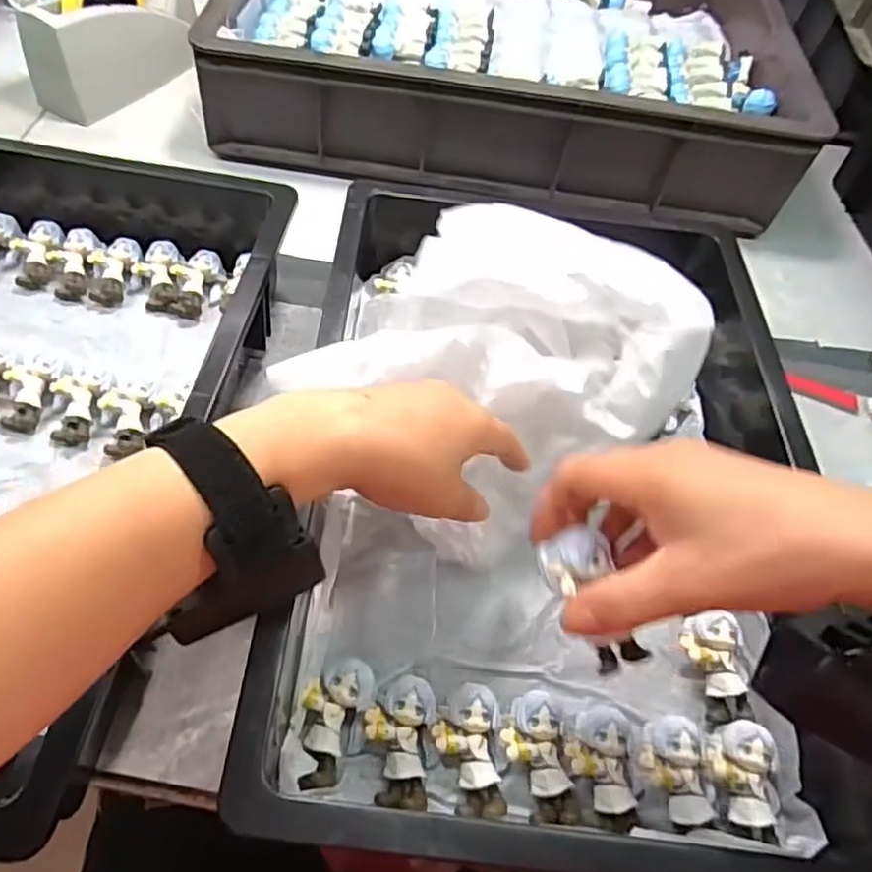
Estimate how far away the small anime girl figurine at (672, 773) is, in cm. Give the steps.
Edge pixels: (662, 715), (686, 832)
Physical span: about 6.6 cm
Span in the image = sqrt((686 - 662)^2 + (832 - 715)^2) = 119 px
Focal length: about 660 px
Distance = focal length * physical span / span in the image = 660 * 6.6 / 119 = 36.6 cm
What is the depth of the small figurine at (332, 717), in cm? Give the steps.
Edge pixels: (352, 658), (302, 792)
Physical span: about 8.0 cm
Span in the image = sqrt((352 - 302)^2 + (792 - 658)^2) = 143 px
Distance = focal length * physical span / span in the image = 660 * 8.0 / 143 = 36.9 cm
